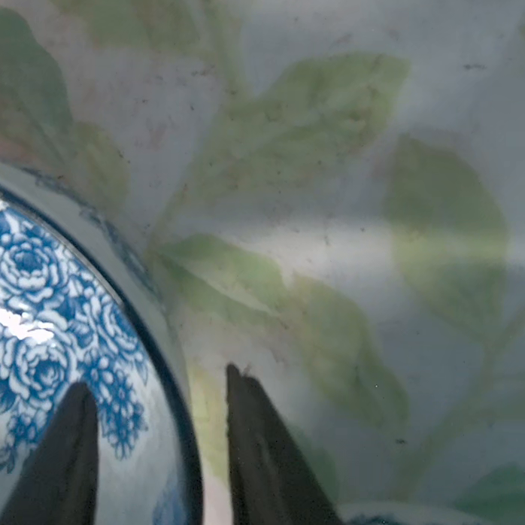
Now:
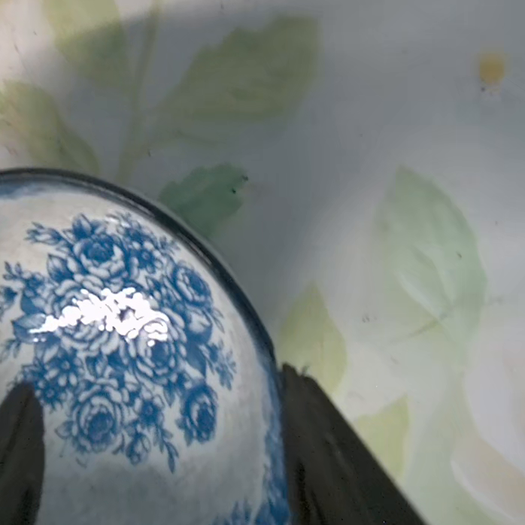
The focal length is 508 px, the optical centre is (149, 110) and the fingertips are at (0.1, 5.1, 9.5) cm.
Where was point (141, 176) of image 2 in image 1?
[468, 444]
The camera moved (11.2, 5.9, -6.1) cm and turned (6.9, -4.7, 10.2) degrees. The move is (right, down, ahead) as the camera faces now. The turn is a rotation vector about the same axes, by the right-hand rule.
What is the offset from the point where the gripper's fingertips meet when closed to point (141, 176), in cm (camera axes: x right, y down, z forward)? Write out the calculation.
Match in image 1: (468, 444)
Lens distortion: small
Without the rotation = (468, 444) rotated by (-6.9, 4.7, -10.2) degrees = (633, 488)
Disparity in x = 633 - 141 = 492 px
Pixels from centre = 633 - 149 = 484 px
Depth = (focal length * move right - pixels from centre * move ahead) / disparity = (508 * 11.2 - 484 * (-6.1)) / 492 = (5689.6 - (-2952.4)) / 492 = 8642 / 492 = 17.6 cm
Right of the camera ≈ -0.3 cm
Down from the camera ≈ 2.1 cm
From the fingertips = (right, down, depth) - fingertips = (-0.3, 2.1, 17.6) - (0.1, 5.1, 9.5) = (-0.4, -3.0, 8.1) cm
Would the fingertips close on that exact spot? no
